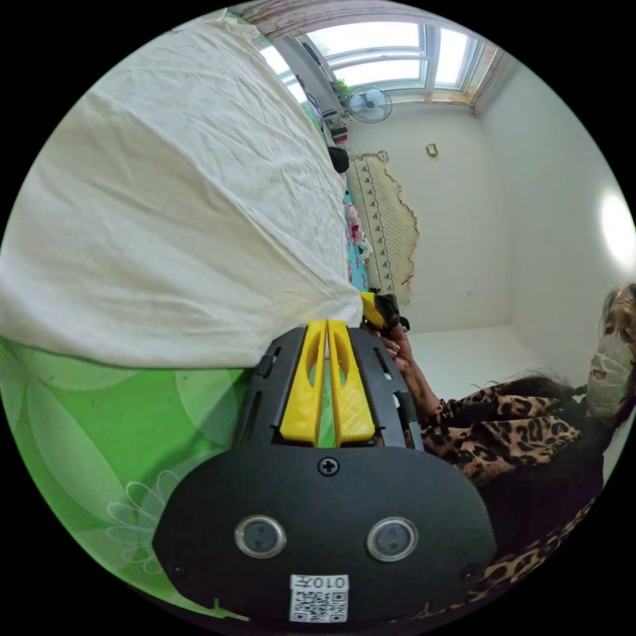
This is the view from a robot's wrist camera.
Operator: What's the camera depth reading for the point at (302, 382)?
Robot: 0.08m
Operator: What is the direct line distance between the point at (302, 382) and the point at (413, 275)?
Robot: 2.24m
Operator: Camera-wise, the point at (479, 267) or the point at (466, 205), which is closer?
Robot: the point at (466, 205)
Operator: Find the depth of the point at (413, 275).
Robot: 1.96m
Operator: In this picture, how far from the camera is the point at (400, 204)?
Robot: 1.65m
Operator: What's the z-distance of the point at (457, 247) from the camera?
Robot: 1.69m
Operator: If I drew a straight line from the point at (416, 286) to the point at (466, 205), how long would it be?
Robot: 1.19m
